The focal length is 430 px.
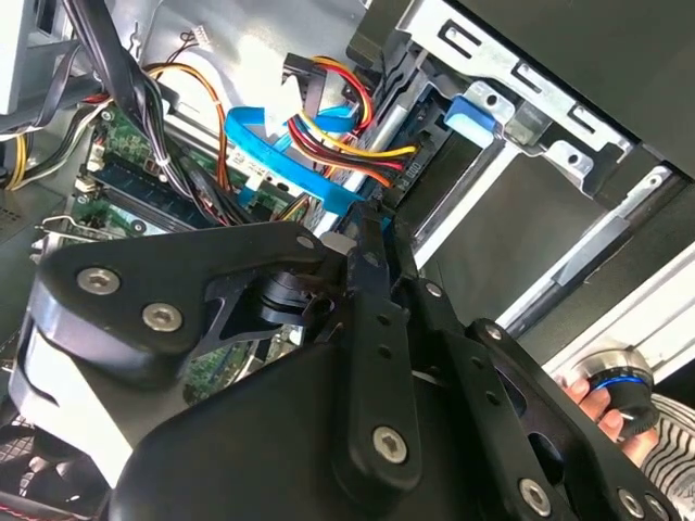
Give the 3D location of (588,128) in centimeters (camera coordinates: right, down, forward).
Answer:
(7.4, -4.0, 13.1)

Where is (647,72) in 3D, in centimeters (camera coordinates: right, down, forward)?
(8.3, -5.1, 11.7)

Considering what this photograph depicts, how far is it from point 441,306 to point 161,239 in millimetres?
74

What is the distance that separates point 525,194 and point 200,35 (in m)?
0.221

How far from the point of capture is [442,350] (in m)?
0.097

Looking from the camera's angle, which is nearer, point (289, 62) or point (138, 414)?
point (138, 414)

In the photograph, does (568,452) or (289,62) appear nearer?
(568,452)

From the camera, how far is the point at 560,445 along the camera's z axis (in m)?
0.094

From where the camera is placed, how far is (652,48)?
114mm

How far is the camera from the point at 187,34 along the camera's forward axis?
270 millimetres

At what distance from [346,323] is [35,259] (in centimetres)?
33.0

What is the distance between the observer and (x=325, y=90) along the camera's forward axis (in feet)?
0.913

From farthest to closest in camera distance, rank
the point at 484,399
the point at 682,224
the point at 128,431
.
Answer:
1. the point at 682,224
2. the point at 484,399
3. the point at 128,431

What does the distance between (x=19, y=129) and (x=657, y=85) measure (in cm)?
26.9

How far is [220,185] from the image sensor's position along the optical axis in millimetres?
263

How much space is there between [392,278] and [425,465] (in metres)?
0.069

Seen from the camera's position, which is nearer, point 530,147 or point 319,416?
point 319,416

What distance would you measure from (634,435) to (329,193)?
1.291 ft

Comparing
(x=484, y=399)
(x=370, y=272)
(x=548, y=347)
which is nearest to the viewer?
(x=484, y=399)

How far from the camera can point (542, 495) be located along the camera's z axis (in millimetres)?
67

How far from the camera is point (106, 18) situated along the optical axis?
0.162 m

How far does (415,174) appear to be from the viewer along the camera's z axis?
0.515 ft

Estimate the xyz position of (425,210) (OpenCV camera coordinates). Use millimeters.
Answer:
(31, -19, 167)
